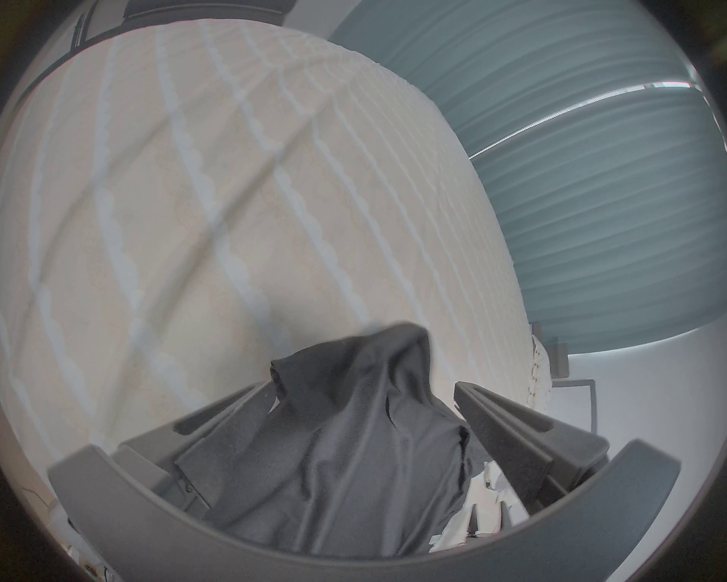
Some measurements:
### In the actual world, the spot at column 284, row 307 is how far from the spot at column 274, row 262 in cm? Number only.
3.6

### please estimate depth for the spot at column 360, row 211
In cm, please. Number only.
21.1

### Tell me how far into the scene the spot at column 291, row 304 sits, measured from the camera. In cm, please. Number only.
14.7

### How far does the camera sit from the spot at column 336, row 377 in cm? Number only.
14.8

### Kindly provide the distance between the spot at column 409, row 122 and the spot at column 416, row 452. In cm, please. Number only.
65.7

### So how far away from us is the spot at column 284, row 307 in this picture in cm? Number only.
14.3

